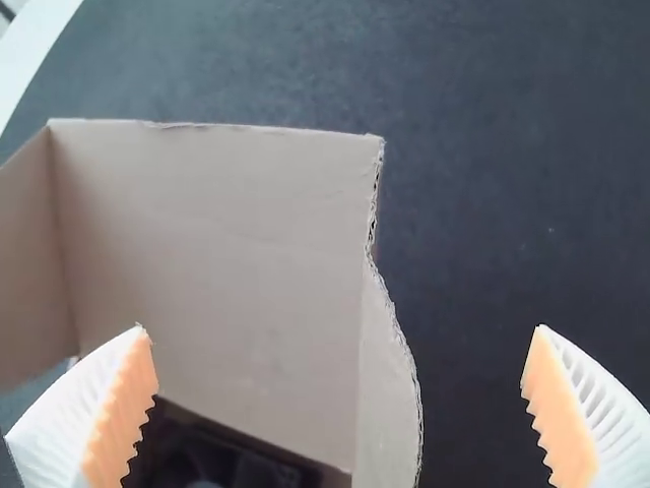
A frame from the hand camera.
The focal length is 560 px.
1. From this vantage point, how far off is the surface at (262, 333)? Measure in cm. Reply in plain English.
It's 20.0 cm away.
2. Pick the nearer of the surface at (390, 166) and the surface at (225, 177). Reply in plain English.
It's the surface at (225, 177).
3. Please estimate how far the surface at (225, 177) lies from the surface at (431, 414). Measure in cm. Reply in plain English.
About 17.5 cm.
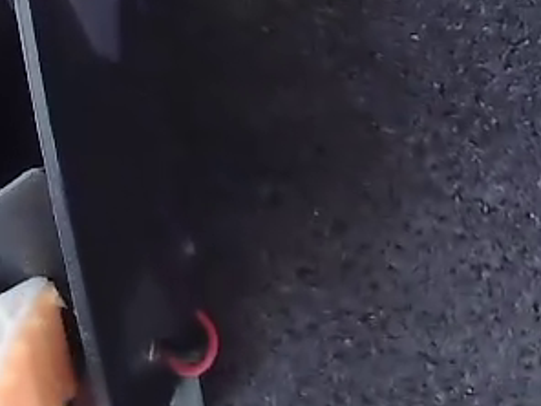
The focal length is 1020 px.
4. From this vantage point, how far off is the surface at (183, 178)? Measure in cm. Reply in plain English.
It's 12.4 cm away.
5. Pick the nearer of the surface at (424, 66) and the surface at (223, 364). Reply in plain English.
It's the surface at (424, 66).
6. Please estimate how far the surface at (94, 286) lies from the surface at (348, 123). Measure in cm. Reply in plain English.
About 3.8 cm.
